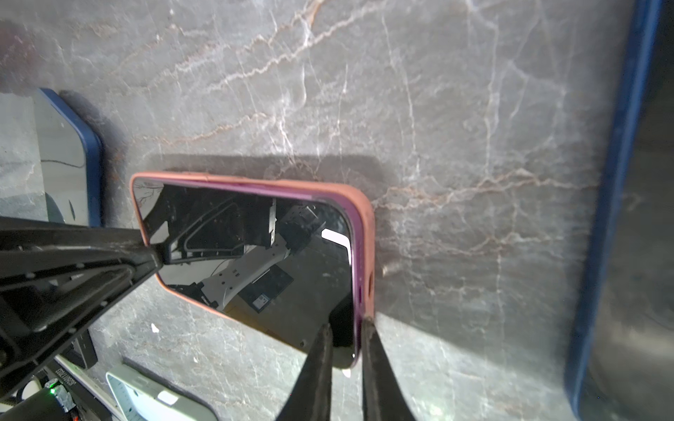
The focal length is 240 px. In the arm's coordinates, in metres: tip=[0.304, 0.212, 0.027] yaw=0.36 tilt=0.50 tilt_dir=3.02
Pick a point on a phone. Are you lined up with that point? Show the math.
Phone: pixel (265, 247)
Where the gripper would land: (344, 335)
Offset right in the picture ~ -0.038 m
Offset up in the picture ~ 0.028 m
Picture right, in the arm's axes = (cos(yaw), sin(yaw)) = (cos(0.36), sin(0.36)) = (0.936, 0.352)
Picture up, in the arm's axes = (-sin(yaw), cos(yaw)) = (-0.352, 0.936)
Move = offset right * picture right + offset up * picture up = -0.038 * (0.936, 0.352) + 0.028 * (-0.352, 0.936) = (-0.045, 0.013) m
New position = tip + move = (0.304, 0.212) + (-0.045, 0.013) = (0.259, 0.225) m
Length of the move = sqrt((-0.045)**2 + 0.013**2) = 0.047 m
Lined up (within 0.02 m)? 0.047 >= 0.02, so no
